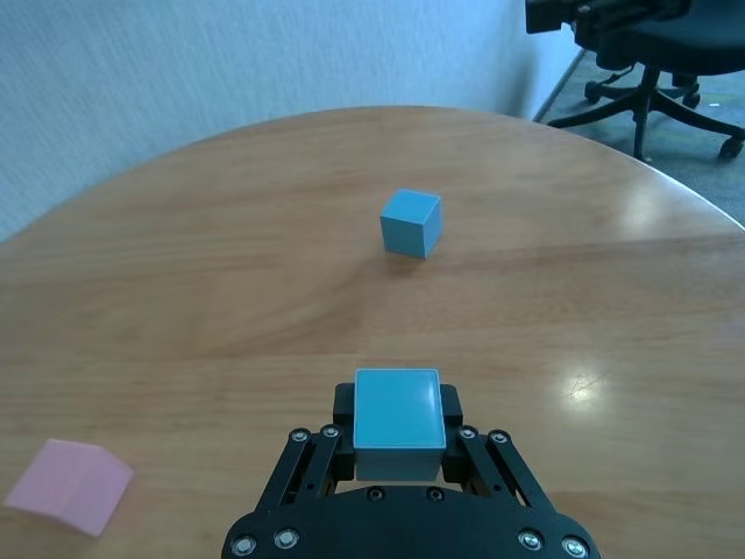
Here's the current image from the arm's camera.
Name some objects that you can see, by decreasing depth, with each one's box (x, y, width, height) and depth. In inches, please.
black office chair: [548, 0, 197, 160], 45.8 in
pink cube: [5, 439, 128, 97], 7.7 in

